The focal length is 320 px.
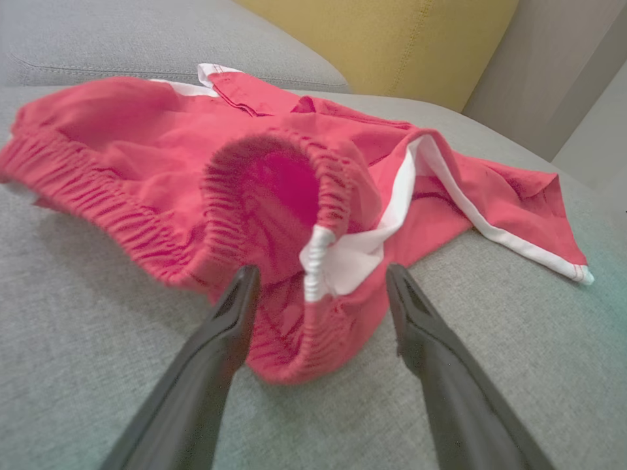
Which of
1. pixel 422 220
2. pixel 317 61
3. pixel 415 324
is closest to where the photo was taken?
pixel 415 324

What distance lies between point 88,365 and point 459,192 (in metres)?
0.20

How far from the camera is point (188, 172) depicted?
14.1cm

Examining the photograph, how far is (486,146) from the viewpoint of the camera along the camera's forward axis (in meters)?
0.42

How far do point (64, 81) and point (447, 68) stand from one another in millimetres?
666

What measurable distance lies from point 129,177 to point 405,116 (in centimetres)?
38.7

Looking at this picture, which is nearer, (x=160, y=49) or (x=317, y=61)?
(x=160, y=49)

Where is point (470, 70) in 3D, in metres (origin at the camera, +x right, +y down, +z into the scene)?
(0.352, -0.371, 0.714)

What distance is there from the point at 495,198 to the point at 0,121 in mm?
318

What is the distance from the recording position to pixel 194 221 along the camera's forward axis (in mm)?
121

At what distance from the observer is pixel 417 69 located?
2.088ft

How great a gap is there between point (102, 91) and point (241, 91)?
0.14 m

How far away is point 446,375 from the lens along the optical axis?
64 millimetres

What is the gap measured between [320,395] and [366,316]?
0.117ft

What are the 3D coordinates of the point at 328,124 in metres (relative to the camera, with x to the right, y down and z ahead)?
(0.010, -0.070, 0.204)

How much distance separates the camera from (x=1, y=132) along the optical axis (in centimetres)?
17.8

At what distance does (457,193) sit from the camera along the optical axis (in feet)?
0.63

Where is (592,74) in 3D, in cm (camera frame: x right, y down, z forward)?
(61.0, -35.4, 67.2)

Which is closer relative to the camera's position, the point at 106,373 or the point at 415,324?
the point at 415,324

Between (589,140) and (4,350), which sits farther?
(589,140)

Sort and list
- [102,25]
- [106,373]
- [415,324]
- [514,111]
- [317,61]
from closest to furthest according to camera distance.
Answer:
1. [415,324]
2. [106,373]
3. [102,25]
4. [317,61]
5. [514,111]

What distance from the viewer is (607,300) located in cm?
21.7

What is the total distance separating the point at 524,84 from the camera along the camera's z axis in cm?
71.2
